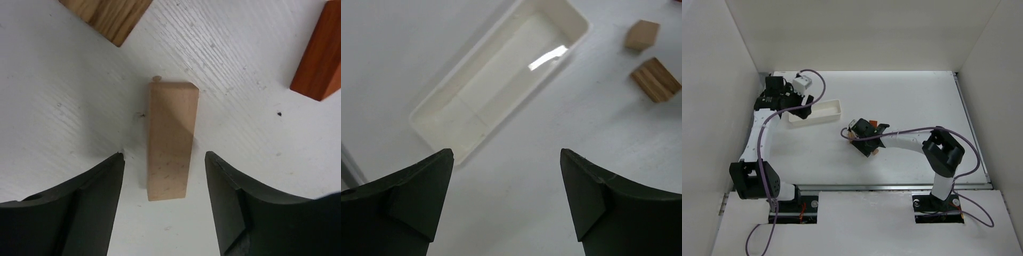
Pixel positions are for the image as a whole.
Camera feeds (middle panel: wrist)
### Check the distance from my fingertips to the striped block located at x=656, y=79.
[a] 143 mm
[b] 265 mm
b

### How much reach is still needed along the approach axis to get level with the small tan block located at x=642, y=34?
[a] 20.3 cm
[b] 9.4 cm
a

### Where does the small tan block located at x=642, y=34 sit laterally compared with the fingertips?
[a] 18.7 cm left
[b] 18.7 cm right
b

